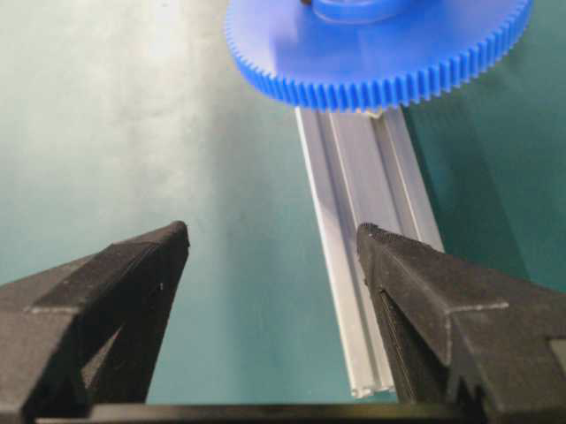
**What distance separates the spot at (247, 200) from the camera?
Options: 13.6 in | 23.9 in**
13.6 in

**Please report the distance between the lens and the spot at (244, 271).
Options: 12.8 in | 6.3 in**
12.8 in

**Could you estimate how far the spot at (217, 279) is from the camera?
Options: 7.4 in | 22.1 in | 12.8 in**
12.8 in

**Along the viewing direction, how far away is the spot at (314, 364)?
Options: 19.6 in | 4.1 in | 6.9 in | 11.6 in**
11.6 in

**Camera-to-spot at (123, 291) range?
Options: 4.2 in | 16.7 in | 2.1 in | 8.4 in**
4.2 in

